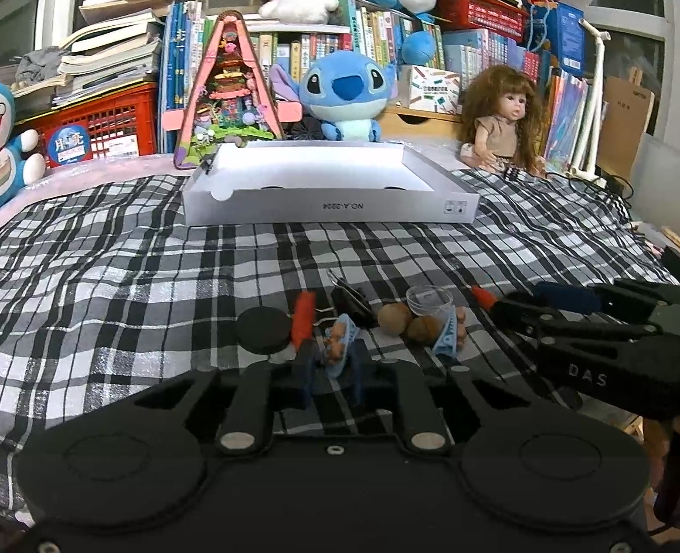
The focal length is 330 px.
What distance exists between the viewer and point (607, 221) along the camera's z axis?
407mm

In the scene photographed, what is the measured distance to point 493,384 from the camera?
0.269 feet

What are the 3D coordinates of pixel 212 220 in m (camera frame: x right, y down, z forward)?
(-0.115, -0.050, 0.276)

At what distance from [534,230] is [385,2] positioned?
1.748 feet

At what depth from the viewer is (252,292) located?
0.700 ft

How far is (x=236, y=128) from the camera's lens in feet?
1.458

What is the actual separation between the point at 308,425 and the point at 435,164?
0.375 metres

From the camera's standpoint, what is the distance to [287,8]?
463mm

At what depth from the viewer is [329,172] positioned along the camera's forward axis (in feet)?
1.386

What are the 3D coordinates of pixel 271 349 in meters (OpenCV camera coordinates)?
(-0.037, 0.039, 0.171)

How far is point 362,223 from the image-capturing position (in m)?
0.307

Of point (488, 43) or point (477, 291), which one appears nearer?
point (477, 291)

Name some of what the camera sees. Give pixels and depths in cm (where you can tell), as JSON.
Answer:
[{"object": "white open box", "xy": [328, 207], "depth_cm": 29.1}, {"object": "black binder clip", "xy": [352, 298], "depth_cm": 20.4}, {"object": "doll", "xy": [503, 120], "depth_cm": 52.9}, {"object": "black disc", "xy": [263, 331], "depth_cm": 17.8}, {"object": "Stitch plush", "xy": [346, 98], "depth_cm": 43.7}, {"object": "clear cup", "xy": [429, 301]}]

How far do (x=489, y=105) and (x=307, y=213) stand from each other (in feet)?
1.560

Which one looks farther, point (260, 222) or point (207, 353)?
point (260, 222)

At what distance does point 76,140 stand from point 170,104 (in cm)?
20.4

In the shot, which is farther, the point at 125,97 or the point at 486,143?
the point at 486,143

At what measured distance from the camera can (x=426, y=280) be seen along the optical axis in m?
0.237
